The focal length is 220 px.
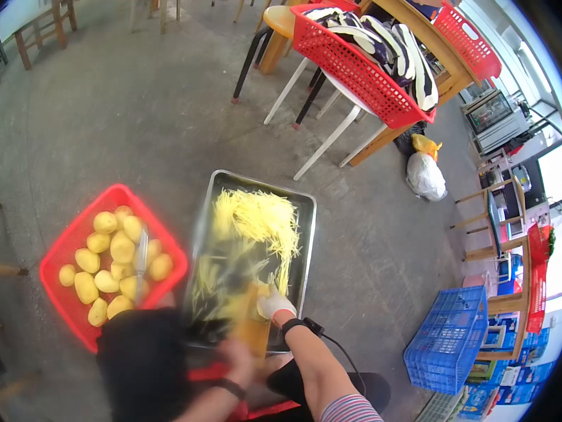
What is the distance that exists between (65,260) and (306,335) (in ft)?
2.073

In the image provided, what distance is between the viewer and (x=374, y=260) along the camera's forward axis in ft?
2.829

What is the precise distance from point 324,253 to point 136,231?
62.8 cm

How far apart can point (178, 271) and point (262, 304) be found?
23.4cm

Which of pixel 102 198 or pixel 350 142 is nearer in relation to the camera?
pixel 102 198

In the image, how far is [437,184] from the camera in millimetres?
1043

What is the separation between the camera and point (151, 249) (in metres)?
0.490

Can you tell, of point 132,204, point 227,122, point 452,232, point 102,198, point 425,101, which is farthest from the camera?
point 452,232

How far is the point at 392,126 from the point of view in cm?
45.0

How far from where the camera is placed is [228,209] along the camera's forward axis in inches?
25.98

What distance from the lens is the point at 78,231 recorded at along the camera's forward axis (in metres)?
0.366

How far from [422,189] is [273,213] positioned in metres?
0.954

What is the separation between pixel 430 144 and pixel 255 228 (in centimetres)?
112.9

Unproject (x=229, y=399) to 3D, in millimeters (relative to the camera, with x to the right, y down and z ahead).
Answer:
(-81, 337, 270)

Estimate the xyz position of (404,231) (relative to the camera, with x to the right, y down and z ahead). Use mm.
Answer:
(663, 103, 1012)

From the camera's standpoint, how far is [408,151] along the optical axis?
1142 millimetres

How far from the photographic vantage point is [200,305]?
0.558m

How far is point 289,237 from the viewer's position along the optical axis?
2.368 ft

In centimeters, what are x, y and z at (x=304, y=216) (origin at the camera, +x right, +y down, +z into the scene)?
(8.4, 1.8, 76.8)

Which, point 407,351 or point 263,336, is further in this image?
point 407,351

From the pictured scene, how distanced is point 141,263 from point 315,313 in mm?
603

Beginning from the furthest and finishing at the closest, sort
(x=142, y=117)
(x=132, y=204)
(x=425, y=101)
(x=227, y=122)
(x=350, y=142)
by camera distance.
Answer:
(x=350, y=142), (x=227, y=122), (x=142, y=117), (x=132, y=204), (x=425, y=101)

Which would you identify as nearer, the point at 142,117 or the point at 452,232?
the point at 142,117
